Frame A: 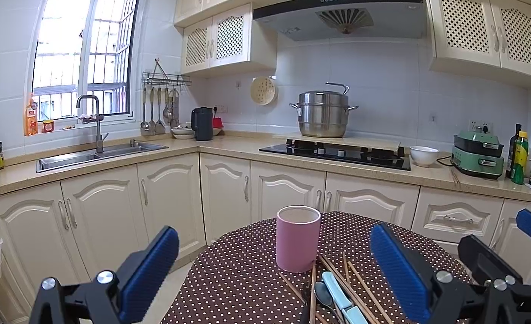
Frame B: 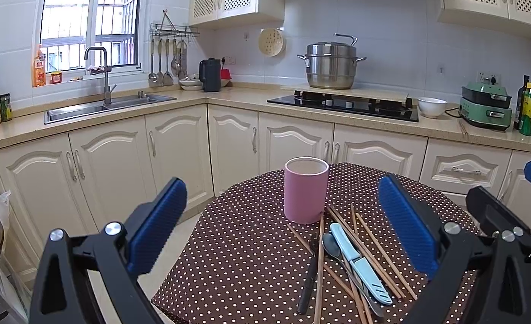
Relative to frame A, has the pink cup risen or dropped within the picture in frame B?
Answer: Risen.
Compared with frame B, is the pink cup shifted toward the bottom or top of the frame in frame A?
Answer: Bottom.
